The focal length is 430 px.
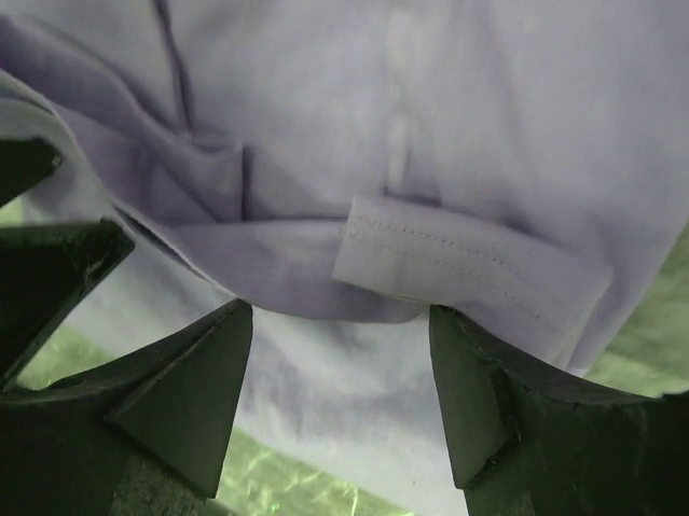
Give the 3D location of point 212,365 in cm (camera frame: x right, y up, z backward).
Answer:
(-3.3, -2.7, -10.8)

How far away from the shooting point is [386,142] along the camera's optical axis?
0.139 meters

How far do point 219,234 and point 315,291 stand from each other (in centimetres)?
4.1

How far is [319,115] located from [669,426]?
13.0 centimetres

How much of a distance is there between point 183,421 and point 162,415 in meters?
0.011

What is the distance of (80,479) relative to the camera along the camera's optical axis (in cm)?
6.1

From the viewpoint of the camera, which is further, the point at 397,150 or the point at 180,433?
the point at 397,150

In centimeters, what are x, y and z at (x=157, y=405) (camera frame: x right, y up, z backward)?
(-3.5, -2.7, -7.9)

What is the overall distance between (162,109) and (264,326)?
3.95 inches

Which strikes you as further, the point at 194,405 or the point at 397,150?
the point at 397,150

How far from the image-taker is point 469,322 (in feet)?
0.379

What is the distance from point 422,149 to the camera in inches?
5.30

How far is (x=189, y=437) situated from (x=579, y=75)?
0.130 m

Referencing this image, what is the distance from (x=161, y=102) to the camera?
0.169 metres

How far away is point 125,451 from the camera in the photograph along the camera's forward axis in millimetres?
69

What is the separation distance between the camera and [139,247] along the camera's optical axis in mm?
202

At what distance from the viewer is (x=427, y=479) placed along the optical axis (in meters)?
0.175

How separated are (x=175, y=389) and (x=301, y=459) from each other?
13.5 centimetres

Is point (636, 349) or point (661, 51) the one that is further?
point (636, 349)

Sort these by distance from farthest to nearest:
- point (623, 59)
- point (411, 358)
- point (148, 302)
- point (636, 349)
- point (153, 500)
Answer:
1. point (148, 302)
2. point (411, 358)
3. point (636, 349)
4. point (623, 59)
5. point (153, 500)

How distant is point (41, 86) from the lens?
17.7 centimetres

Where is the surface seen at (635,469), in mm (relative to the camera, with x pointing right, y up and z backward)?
(30, -22, -43)

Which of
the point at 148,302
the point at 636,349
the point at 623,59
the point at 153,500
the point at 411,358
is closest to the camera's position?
the point at 153,500
